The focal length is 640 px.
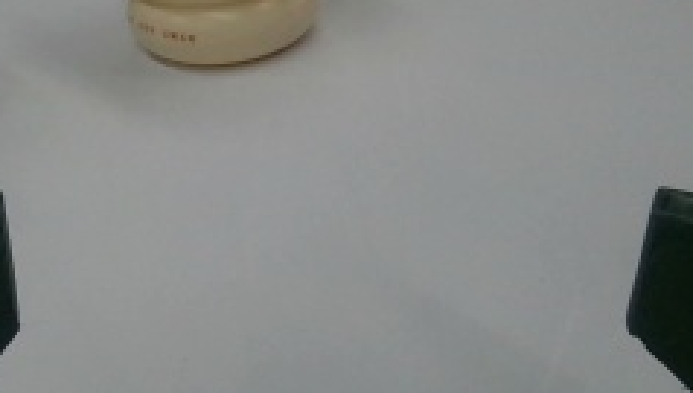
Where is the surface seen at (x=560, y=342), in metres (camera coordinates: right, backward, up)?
(0.059, -0.185, -0.041)

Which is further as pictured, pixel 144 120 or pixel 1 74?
pixel 1 74

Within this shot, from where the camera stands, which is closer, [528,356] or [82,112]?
[528,356]

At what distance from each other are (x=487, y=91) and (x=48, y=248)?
0.197m

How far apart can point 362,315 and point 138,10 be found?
0.671 feet

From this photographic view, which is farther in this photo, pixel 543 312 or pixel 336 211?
pixel 336 211

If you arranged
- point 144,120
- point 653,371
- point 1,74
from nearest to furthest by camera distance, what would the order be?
point 653,371, point 144,120, point 1,74

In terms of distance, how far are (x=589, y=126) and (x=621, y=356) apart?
0.384 ft

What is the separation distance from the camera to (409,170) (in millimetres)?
247

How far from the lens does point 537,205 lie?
0.758 ft

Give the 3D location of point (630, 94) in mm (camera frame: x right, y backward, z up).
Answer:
(121, -289, 44)

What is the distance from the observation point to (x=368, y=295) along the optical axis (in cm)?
19.8

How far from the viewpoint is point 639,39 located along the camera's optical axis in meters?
0.331

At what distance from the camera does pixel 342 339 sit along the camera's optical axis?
0.185 metres

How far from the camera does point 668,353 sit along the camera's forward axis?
8.9 cm

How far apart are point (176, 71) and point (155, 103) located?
32mm

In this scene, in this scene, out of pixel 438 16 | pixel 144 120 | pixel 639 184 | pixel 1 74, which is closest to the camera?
pixel 639 184

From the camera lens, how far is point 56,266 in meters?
0.206

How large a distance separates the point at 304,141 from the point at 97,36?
0.165m

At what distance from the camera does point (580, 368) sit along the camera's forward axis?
17.8 cm

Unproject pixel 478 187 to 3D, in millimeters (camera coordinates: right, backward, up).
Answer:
(47, -239, 3)

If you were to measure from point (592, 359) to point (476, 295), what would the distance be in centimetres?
3.5

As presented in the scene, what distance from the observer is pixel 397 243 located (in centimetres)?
21.6
